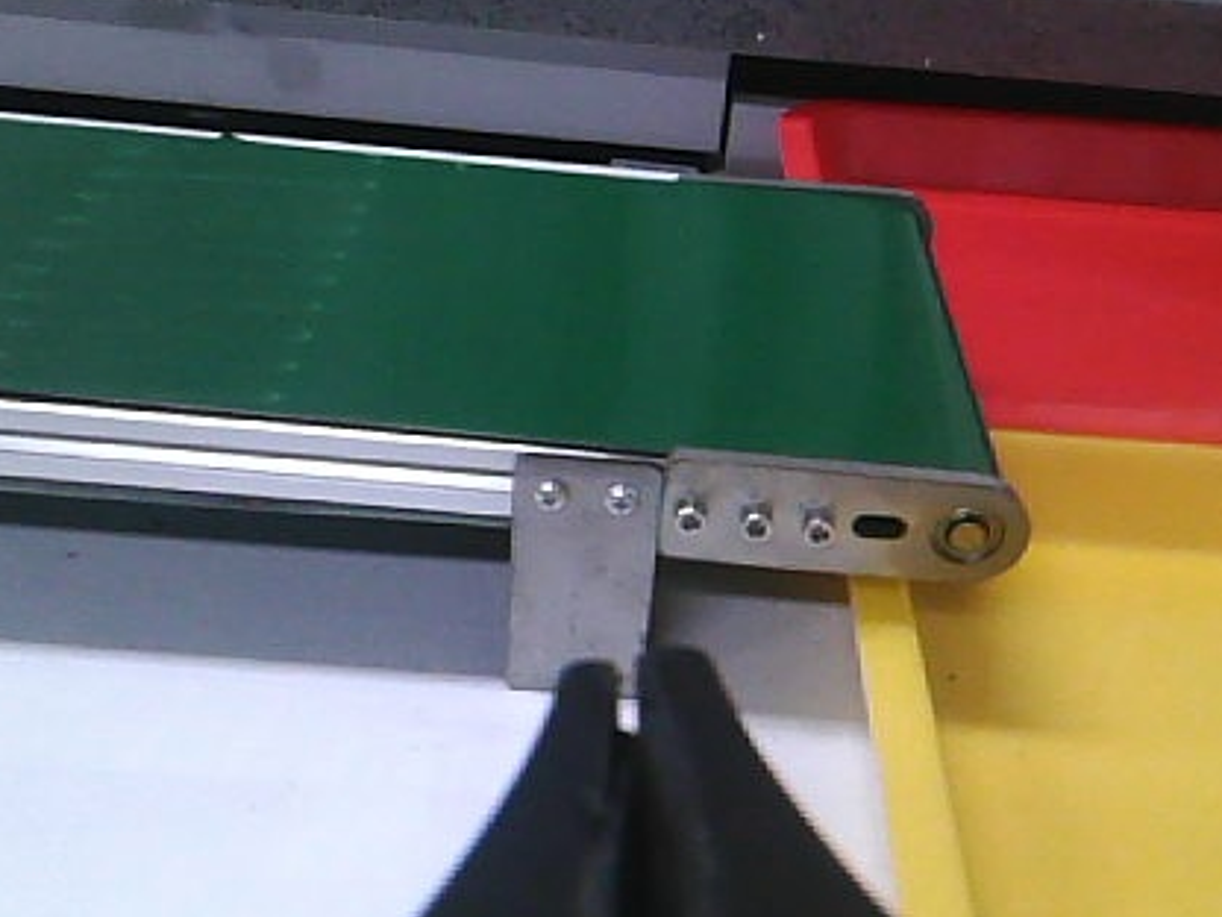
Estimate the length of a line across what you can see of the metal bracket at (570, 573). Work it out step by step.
True size ≈ 3.3 cm
Opposite edges: (513, 572), (654, 575)
Size in the image = sqrt((654 - 513)^2 + (575 - 572)^2) = 141 px
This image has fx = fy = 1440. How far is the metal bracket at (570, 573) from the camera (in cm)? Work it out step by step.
Distance from the camera = focal length * true size / size in the image = 1440 * 3.3 / 141 = 33.7 cm
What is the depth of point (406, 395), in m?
0.332
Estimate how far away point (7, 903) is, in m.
0.292
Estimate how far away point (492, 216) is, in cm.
41.9
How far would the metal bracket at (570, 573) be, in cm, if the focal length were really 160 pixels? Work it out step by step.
Distance from the camera = focal length * true size / size in the image = 160 * 3.3 / 141 = 3.7 cm
